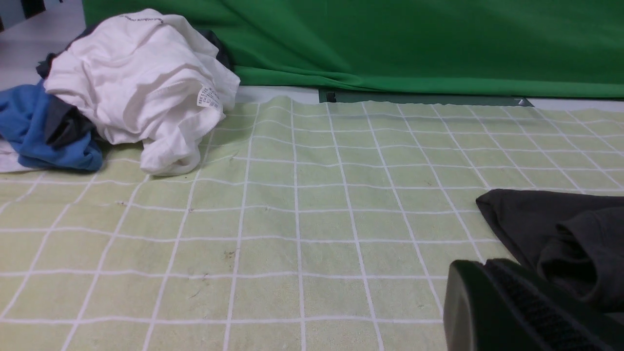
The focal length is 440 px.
Q1. I'm wondering how far the surface at (318,126) is from the surface at (60,75). I need it in inches. Answer in JSON.
A1. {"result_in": 10.7}

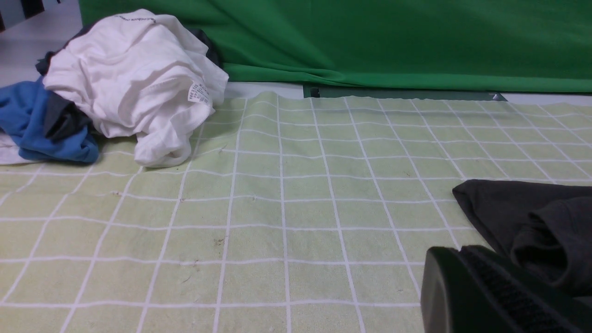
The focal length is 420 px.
Q2. I'm wondering how far the surface at (56,269) is from the surface at (12,105). I need it in inches. Answer in JSON.
A2. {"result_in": 8.2}

